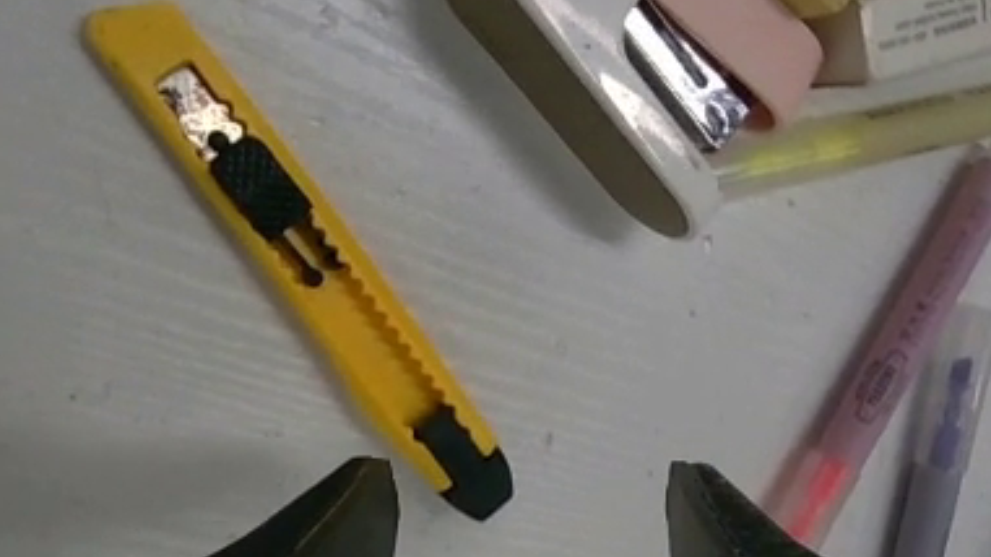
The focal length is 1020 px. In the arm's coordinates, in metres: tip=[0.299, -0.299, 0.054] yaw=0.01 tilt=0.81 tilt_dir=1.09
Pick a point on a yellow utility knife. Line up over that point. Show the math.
Yellow utility knife: pixel (297, 251)
Going straight down, the gripper lands at: (447, 427)
Gap right in the image: about -0.024 m
Gap up in the image: about 0.032 m
Image right, in the arm's axes = (cos(yaw), sin(yaw)) = (cos(0.01), sin(0.01)) = (1.000, 0.010)
Image up, in the arm's axes = (-sin(yaw), cos(yaw)) = (-0.010, 1.000)
Move = gap right * image right + gap up * image up = -0.024 * (1.000, 0.010) + 0.032 * (-0.010, 1.000) = (-0.024, 0.032) m
New position = tip + move = (0.299, -0.299) + (-0.024, 0.032) = (0.275, -0.267) m
Distance to move = sqrt((-0.024)^2 + 0.032^2) = 0.040 m
Lined up before the move (within 0.02 m)? 0.040 >= 0.02, so no
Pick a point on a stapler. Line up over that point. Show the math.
Stapler: pixel (622, 32)
Going straight down, the gripper lands at: (447, 427)
Gap right in the image: about 0.024 m
Gap up in the image: about 0.066 m
Image right, in the arm's axes = (cos(yaw), sin(yaw)) = (cos(0.01), sin(0.01)) = (1.000, 0.010)
Image up, in the arm's axes = (-sin(yaw), cos(yaw)) = (-0.010, 1.000)
Move = gap right * image right + gap up * image up = 0.024 * (1.000, 0.010) + 0.066 * (-0.010, 1.000) = (0.023, 0.066) m
New position = tip + move = (0.299, -0.299) + (0.023, 0.066) = (0.322, -0.233) m
Distance to move = sqrt(0.023^2 + 0.066^2) = 0.070 m
Lined up before the move (within 0.02 m)? 0.070 >= 0.02, so no
